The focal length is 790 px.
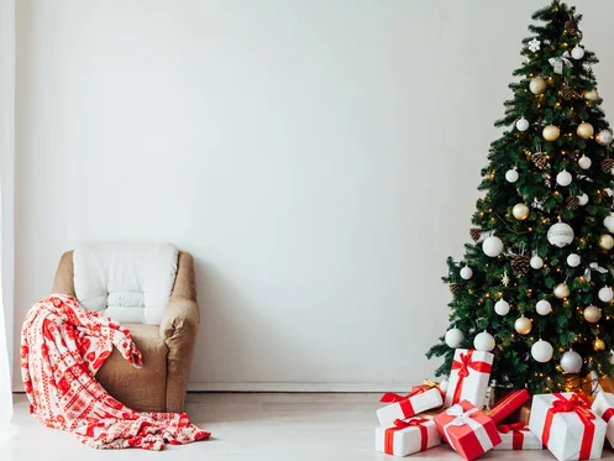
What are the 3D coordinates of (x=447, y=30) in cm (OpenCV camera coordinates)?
(87, -124, 488)

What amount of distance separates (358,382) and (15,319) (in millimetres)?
2131

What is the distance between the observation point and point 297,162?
4864 millimetres

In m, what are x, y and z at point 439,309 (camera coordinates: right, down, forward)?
(0.82, 0.49, 4.93)

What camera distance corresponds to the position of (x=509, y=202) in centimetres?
399

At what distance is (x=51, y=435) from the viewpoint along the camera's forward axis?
3.78 meters

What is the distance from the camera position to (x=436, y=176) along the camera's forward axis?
194 inches

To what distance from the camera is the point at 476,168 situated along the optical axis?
4921 mm

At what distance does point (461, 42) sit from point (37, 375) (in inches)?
123

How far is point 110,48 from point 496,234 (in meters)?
2.54

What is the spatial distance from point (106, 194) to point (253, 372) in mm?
1416

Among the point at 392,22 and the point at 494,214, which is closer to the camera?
the point at 494,214

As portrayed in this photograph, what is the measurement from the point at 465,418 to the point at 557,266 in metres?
0.89

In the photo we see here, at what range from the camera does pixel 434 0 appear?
487 cm

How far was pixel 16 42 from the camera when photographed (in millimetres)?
4721

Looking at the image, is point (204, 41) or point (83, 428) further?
point (204, 41)

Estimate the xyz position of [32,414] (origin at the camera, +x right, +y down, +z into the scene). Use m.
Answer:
(-1.43, 0.96, 4.13)

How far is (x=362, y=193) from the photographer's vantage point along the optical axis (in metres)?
4.89

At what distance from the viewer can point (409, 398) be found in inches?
154

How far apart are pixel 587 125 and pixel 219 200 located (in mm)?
2175

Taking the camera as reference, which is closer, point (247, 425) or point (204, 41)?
point (247, 425)
